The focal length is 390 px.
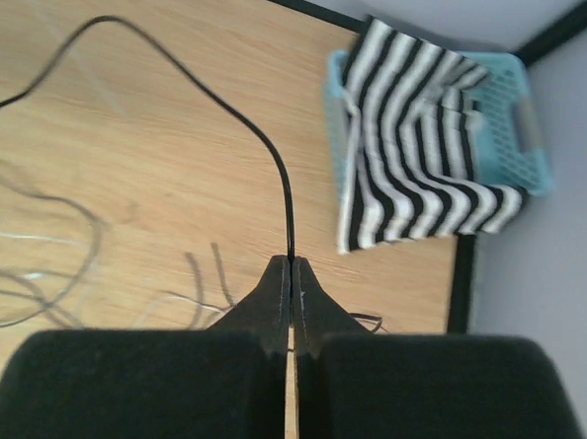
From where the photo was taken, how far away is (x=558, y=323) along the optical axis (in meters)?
0.449

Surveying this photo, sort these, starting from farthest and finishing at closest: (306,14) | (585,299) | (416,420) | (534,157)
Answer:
(306,14), (534,157), (585,299), (416,420)

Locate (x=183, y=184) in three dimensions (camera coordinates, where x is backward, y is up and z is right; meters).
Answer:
(-0.497, 0.044, -0.140)

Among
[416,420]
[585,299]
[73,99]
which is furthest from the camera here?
[73,99]

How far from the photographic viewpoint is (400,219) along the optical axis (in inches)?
18.69

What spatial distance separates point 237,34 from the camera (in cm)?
54.8

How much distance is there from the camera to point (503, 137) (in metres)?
0.573

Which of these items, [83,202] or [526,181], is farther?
[526,181]

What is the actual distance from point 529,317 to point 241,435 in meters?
0.565

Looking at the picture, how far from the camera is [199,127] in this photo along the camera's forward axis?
0.514 metres

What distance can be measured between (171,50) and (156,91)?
0.063 m

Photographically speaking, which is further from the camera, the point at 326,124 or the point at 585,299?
the point at 326,124

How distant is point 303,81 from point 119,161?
27.4 centimetres

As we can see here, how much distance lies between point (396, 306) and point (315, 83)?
337mm

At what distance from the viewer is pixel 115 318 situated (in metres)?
0.453

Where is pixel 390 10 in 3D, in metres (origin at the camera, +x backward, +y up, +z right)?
(-0.589, 0.323, 0.150)

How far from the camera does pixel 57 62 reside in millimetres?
489

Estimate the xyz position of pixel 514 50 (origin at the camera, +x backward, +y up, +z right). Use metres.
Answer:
(-0.607, 0.271, 0.355)

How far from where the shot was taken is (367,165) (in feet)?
1.605

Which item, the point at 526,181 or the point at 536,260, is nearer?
the point at 536,260

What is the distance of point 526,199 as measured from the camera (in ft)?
1.651

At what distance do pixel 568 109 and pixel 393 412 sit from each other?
62.1 centimetres

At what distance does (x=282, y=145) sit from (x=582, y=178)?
0.381 meters
